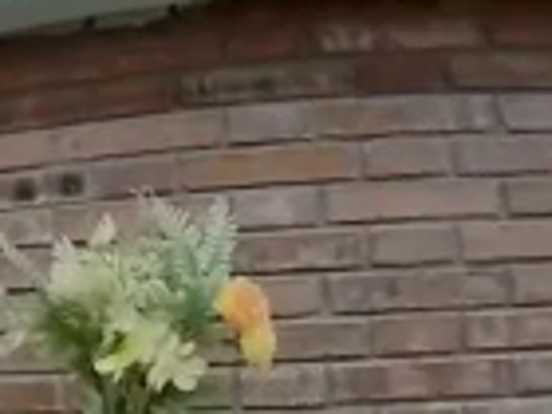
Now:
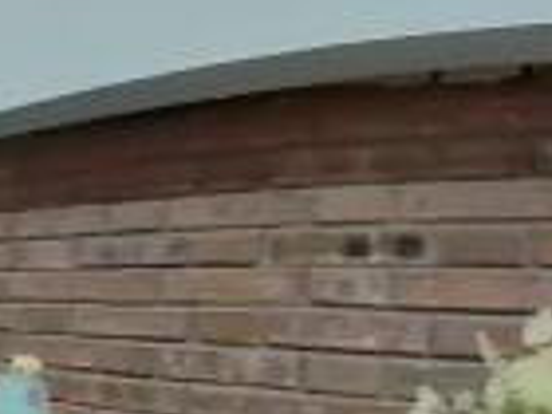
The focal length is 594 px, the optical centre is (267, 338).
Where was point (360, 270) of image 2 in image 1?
[29, 212]
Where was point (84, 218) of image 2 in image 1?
out of view
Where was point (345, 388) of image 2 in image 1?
hidden
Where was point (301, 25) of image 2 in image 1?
out of view
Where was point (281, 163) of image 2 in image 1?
out of view
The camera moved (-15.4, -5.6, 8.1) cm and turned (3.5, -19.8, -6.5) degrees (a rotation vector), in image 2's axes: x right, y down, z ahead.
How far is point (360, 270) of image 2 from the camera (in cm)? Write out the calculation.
In image 1: (29, 212)
Lens distortion: too large to triangulate
Depth: about 80.2 cm
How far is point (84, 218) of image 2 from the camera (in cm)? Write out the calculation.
In image 1: out of view, so can't triangulate
Depth: about 101.0 cm
